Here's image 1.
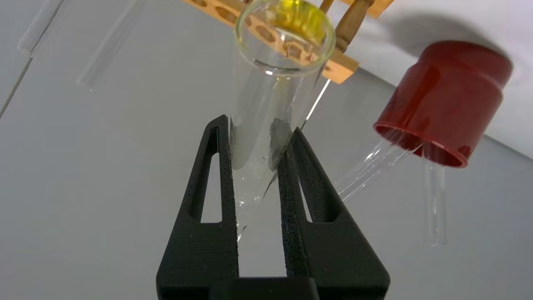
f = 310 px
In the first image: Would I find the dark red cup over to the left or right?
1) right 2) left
1) right

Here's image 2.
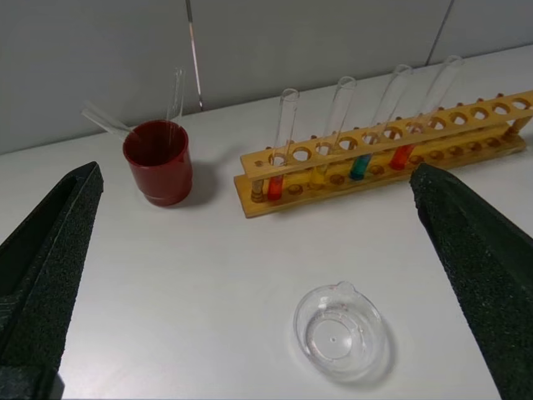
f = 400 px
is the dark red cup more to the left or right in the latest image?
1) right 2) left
2) left

